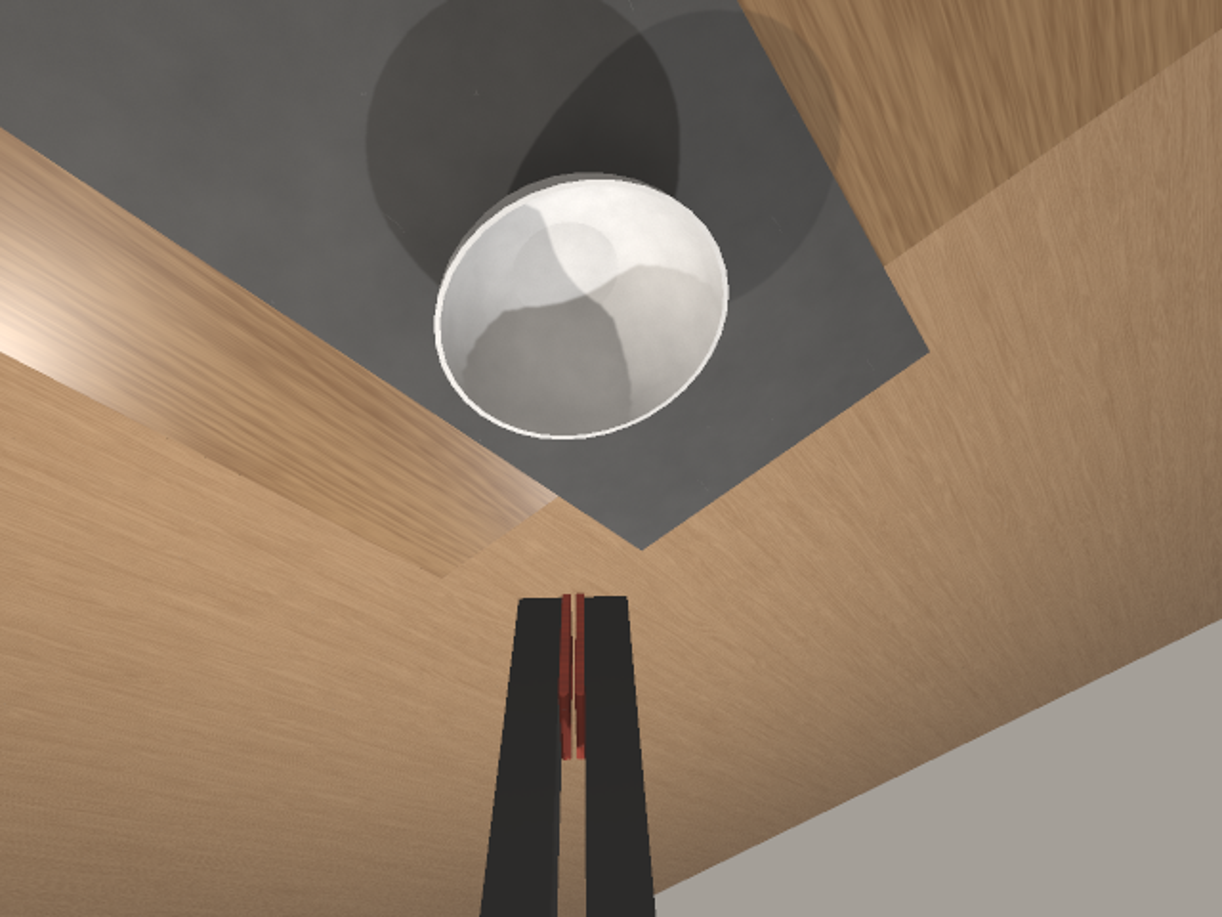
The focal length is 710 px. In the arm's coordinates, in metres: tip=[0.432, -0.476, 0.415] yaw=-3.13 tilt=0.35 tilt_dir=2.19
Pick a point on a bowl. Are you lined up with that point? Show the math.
Bowl: pixel (579, 306)
Where the gripper would land: (445, 92)
Gap right in the image: about 0.065 m
Gap up in the image: about -0.130 m
Image right, in the arm's axes = (cos(yaw), sin(yaw)) = (cos(-3.13), sin(-3.13)) = (-1.000, -0.012)
Image up, in the arm's axes = (-sin(yaw), cos(yaw)) = (0.012, -1.000)
Move = gap right * image right + gap up * image up = 0.065 * (-1.000, -0.012) + (-0.130) * (0.012, -1.000) = (-0.067, 0.129) m
Target = tip + move = (0.432, -0.476) + (-0.067, 0.129) = (0.365, -0.347) m
Length of the move = sqrt((-0.067)^2 + 0.129^2) = 0.145 m
Lined up (within 0.02 m)? 0.145 >= 0.02, so no
